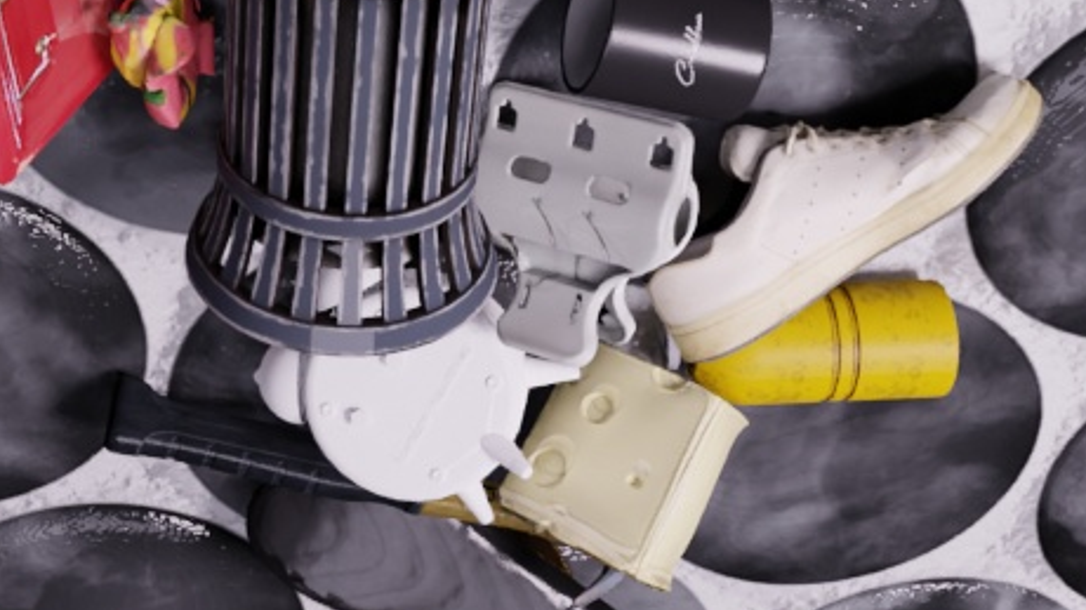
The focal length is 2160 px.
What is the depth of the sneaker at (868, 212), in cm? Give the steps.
Opposite edges: (658, 318), (1025, 80)
Real size parallel to the image plane ≈ 24.3 cm
Size in the image = √((1025 - 658)² + (318 - 80)²) = 437 px
Distance from the camera = focal length × real size / size in the image = 2160 × 24.3 / 437 = 120.1 cm
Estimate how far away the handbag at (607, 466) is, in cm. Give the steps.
Opposite edges: (663, 367), (578, 550)
Real size parallel to the image plane ≈ 11.8 cm
Size in the image = √((663 - 578)² + (550 - 367)²) = 202 px
Distance from the camera = focal length × real size / size in the image = 2160 × 11.8 / 202 = 126.2 cm
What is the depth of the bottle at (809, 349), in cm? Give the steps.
Opposite edges: (694, 366), (959, 355)
Real size parallel to the image plane ≈ 15.6 cm
Size in the image = √((959 - 694)² + (366 - 355)²) = 265 px
Distance from the camera = focal length × real size / size in the image = 2160 × 15.6 / 265 = 127.2 cm
